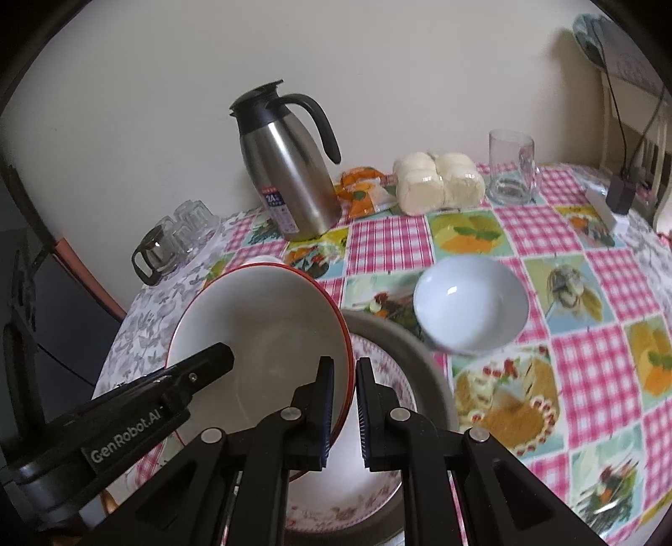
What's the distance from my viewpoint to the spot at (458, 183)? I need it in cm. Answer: 33.5 centimeters
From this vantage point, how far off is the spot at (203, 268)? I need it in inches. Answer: 20.2 inches
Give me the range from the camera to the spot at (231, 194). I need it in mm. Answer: 608 millimeters
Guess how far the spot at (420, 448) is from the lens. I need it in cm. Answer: 6.0 centimeters
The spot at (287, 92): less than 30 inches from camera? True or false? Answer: true
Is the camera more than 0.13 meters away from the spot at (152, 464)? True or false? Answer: true
